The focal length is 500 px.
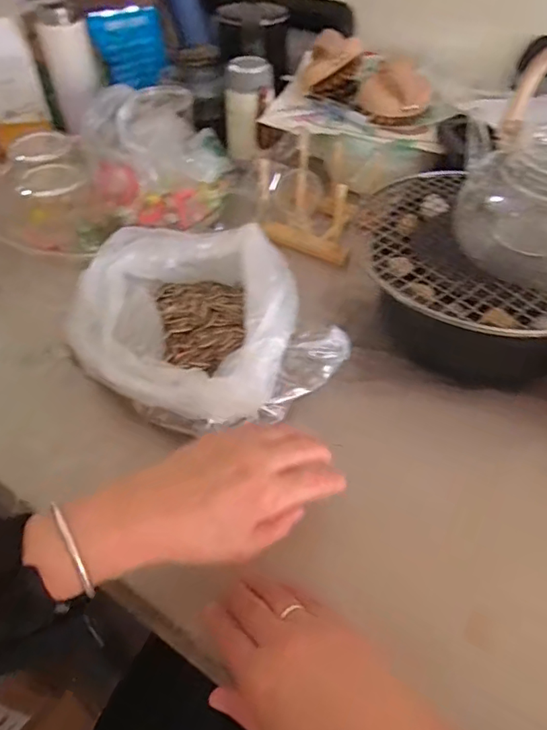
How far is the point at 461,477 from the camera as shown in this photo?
0.46 metres

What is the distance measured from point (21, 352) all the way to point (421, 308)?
41.2 cm

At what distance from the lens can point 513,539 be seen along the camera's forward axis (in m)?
0.43

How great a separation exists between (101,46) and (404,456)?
92.9cm

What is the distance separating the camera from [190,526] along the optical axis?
11.95 inches

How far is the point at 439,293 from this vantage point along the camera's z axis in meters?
0.45

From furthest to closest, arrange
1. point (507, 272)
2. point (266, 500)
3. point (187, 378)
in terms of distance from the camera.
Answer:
point (507, 272) → point (187, 378) → point (266, 500)

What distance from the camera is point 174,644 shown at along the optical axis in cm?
34.5

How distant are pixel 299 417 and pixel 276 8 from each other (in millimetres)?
732

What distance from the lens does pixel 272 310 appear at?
0.46 metres

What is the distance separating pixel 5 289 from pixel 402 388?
1.581 ft

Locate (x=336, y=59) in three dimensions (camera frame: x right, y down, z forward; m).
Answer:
(0.093, -0.450, 0.745)

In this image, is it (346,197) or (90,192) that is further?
(90,192)

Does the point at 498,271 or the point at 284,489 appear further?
the point at 498,271

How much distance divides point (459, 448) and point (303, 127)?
47.8 centimetres

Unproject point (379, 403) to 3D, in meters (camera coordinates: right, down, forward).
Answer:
(0.106, 0.039, 0.501)

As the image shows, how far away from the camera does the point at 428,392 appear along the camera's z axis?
50.3 cm

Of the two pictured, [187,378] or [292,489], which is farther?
[187,378]

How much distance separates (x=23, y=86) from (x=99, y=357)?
2.230ft

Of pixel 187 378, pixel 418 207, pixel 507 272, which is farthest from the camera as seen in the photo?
pixel 418 207

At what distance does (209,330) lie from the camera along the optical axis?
500 millimetres

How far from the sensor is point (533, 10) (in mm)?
1137

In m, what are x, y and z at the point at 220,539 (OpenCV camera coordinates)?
(-0.033, 0.108, 0.313)
